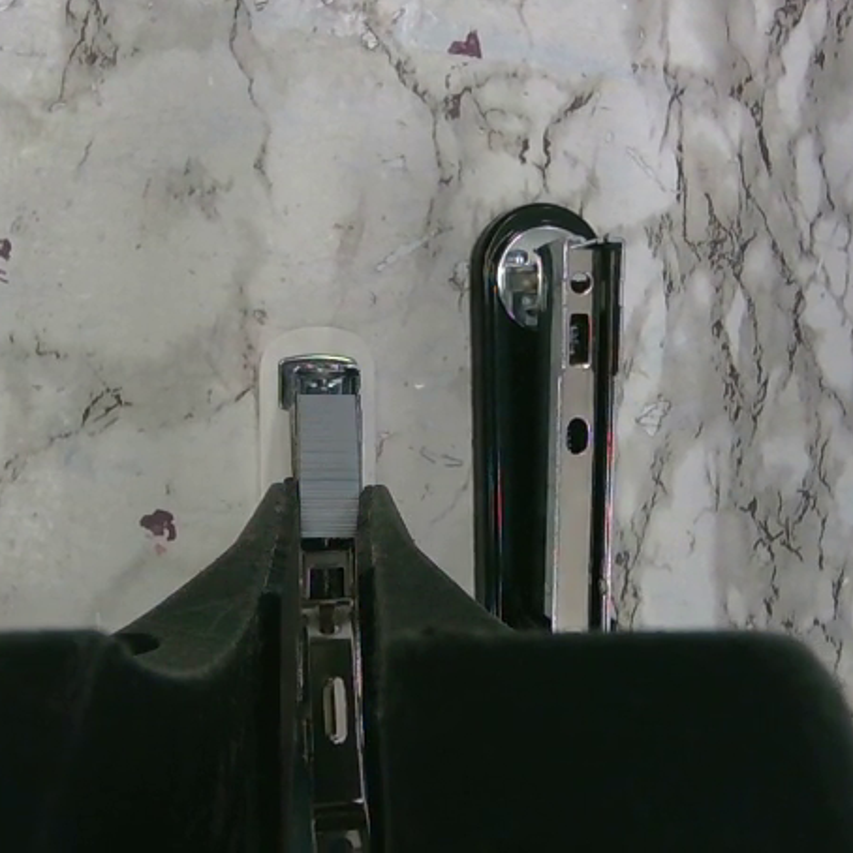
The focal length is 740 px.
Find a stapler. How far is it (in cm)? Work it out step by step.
Pixel: (542, 459)
Opposite edges: (472, 415), (615, 418)
Size in the image = sqrt((615 - 472)**2 + (418 - 415)**2) = 143 px
Real size ~ 3.8 cm
Depth = focal length * real size / size in the image = 740 * 3.8 / 143 = 19.7 cm
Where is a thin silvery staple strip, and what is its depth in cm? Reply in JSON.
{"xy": [322, 449], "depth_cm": 15.7}
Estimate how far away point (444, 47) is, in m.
0.198
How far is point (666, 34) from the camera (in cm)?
20.8
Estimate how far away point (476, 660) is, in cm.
3.3
